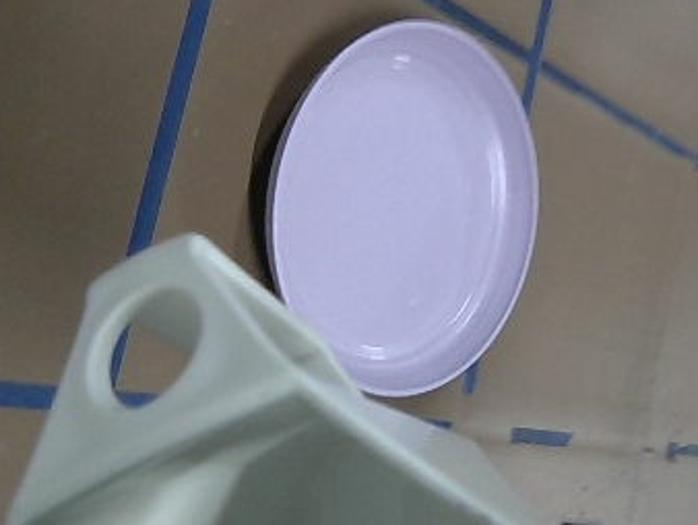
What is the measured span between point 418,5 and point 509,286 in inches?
6.82

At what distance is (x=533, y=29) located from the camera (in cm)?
59.0

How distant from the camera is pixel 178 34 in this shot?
0.423m

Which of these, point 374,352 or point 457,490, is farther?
point 374,352

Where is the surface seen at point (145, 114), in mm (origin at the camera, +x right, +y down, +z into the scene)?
(-85, -63, 418)

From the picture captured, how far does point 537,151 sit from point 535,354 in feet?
0.448

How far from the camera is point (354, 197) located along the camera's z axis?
1.622 ft

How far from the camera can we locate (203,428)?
0.151 meters

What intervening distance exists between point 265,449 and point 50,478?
0.121 ft

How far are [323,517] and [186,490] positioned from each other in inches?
1.18

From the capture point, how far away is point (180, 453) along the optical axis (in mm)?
158

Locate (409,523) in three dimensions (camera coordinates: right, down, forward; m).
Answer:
(0.012, 0.049, 0.182)

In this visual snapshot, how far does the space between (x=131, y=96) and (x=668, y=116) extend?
458 mm

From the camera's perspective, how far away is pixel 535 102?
60.1 centimetres

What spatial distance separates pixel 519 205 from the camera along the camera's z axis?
1.874ft

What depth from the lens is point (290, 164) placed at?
17.98 inches

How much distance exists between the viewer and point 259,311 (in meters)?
0.179

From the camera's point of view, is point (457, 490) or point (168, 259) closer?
point (457, 490)

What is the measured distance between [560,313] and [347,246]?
0.215 meters

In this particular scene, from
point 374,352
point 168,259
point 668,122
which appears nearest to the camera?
point 168,259

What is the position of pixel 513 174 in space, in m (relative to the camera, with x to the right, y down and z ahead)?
(0.098, -0.053, 0.567)

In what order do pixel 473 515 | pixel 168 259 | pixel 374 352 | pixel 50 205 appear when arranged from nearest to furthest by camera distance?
pixel 473 515 → pixel 168 259 → pixel 50 205 → pixel 374 352
